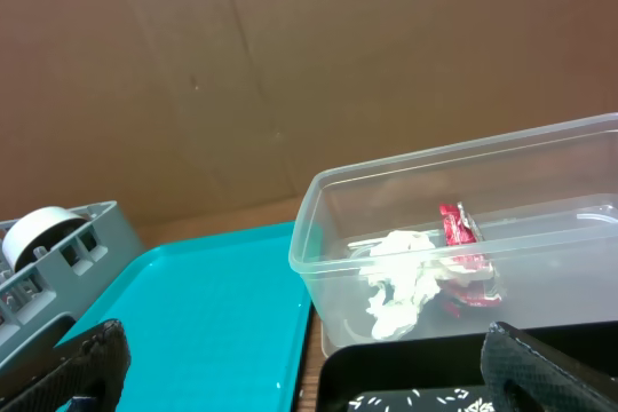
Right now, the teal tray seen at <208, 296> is 38.4 cm from the gripper tips.
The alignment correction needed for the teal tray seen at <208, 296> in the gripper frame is 11.8 cm left and 22.0 cm down.
